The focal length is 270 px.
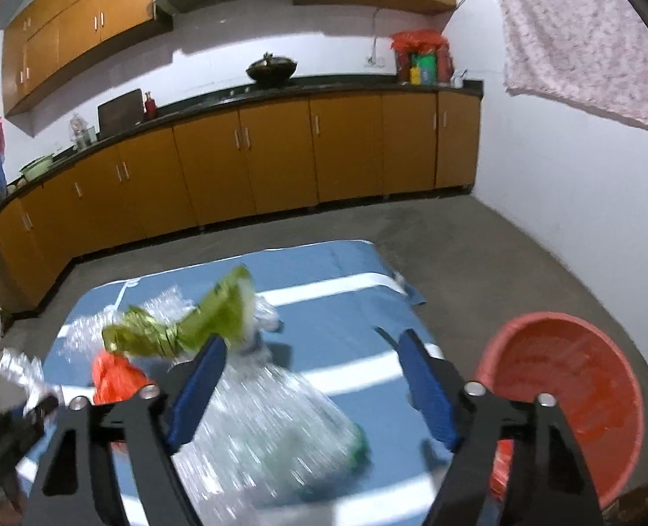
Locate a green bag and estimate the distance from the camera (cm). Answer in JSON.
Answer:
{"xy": [207, 321], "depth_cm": 21.0}

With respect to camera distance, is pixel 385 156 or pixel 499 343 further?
pixel 385 156

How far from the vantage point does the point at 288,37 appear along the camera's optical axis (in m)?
1.425

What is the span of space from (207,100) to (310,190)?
0.961 meters

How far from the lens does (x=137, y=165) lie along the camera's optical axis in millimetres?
1237

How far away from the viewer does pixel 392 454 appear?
176mm

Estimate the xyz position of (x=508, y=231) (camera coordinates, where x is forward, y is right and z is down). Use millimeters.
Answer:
(1369, 1111, -188)

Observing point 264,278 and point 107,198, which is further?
point 107,198

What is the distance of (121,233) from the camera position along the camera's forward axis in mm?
1436

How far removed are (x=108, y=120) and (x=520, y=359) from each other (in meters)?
2.477

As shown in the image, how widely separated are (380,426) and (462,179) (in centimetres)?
191.5

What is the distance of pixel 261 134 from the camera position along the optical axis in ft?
4.358

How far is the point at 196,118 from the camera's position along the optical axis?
1.192 meters

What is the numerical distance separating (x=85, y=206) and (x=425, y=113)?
223.7 cm

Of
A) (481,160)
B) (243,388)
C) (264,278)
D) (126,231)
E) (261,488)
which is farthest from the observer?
(481,160)

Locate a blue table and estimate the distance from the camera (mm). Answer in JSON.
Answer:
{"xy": [340, 286], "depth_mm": 354}

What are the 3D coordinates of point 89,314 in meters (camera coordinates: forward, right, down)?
(0.334, -0.399, 0.088)

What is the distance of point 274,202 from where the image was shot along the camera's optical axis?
1574 millimetres

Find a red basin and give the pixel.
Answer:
(580,388)

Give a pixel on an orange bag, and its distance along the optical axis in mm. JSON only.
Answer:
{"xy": [114, 374], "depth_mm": 178}

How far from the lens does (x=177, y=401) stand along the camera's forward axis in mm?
63
